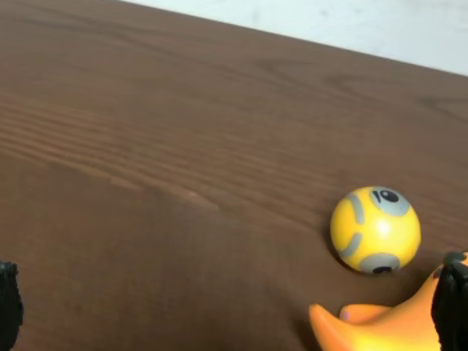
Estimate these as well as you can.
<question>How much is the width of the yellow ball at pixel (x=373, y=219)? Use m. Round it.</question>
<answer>0.06 m.</answer>
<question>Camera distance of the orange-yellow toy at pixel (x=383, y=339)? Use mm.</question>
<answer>202 mm.</answer>
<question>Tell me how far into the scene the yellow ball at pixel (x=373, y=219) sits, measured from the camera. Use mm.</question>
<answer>273 mm.</answer>
